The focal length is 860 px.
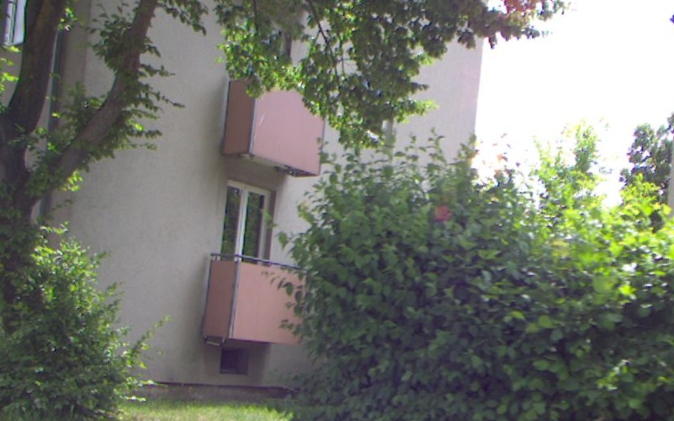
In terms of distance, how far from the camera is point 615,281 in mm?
5083

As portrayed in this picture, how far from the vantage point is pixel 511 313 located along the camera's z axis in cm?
505

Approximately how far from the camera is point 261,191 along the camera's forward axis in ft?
47.1

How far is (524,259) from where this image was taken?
18.1 feet

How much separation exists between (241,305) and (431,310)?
7.82 m

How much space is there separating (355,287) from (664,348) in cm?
193

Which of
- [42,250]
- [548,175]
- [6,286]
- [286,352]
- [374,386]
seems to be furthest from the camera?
[286,352]

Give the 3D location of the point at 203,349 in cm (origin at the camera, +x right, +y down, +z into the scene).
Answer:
(-205, 206, 1326)

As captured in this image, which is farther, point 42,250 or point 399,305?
point 42,250

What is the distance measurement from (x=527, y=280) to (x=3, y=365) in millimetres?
5874

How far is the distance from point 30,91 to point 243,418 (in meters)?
4.50

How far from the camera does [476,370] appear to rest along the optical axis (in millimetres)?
4910

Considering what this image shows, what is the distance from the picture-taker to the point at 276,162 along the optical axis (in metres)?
13.4

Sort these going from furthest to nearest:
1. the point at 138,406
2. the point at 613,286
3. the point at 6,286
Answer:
1. the point at 138,406
2. the point at 6,286
3. the point at 613,286

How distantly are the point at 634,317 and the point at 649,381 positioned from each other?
485mm

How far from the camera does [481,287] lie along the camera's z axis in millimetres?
5052

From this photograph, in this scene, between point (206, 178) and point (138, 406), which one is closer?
point (138, 406)

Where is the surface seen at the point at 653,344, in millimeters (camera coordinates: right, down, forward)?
(1895, 760, 4981)

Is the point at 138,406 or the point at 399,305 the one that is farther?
the point at 138,406

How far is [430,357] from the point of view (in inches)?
201

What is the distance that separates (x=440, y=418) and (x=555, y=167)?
265 centimetres

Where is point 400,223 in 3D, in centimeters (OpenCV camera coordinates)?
(42, 9, 566)

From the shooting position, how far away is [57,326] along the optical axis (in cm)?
893
